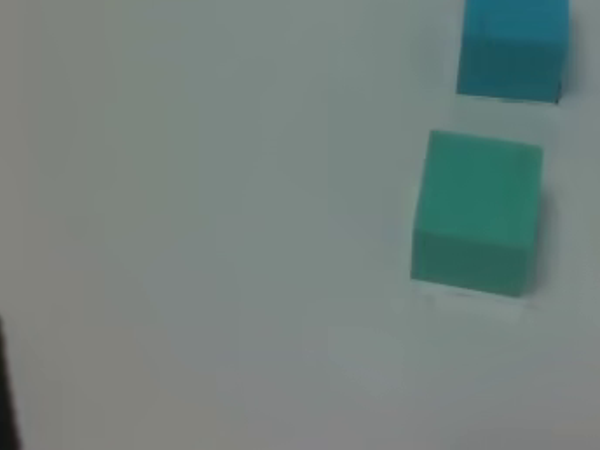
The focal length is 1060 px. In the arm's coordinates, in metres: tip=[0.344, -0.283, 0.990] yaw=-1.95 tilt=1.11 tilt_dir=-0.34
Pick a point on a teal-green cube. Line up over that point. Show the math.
Teal-green cube: at (475, 211)
Spot straight below the gripper: below the picture
Error right in the picture ≈ 0.041 m
Error up in the picture ≈ 0.143 m
Picture right, in the arm's axes = (cos(yaw), sin(yaw)) = (cos(-1.95), sin(-1.95)) = (-0.370, -0.929)
Picture up, in the arm's axes = (-sin(yaw), cos(yaw)) = (0.929, -0.370)
Move = error right × picture right + error up × picture up = 0.041 × (-0.370, -0.929) + 0.143 × (0.929, -0.370) = (0.118, -0.091) m
New position = tip + move = (0.344, -0.283) + (0.118, -0.091) = (0.462, -0.374) m
Distance to move = √(0.118² + (-0.091)²) = 0.149 m
Lined up before moving (within 0.02 m)? 0.149 ≥ 0.02, so no
